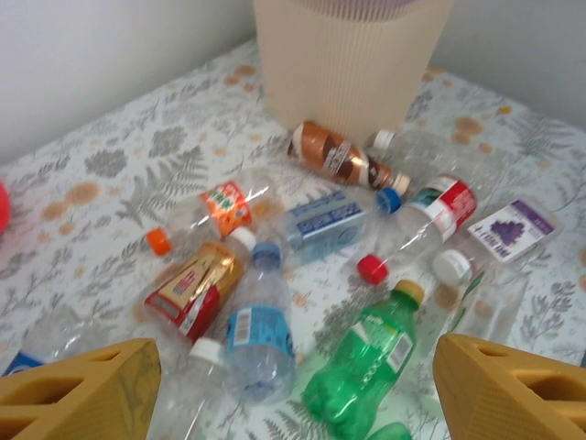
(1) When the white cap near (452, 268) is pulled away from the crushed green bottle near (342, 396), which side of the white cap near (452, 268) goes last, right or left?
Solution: left
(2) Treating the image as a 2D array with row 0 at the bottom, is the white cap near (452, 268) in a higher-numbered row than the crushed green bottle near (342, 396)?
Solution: yes
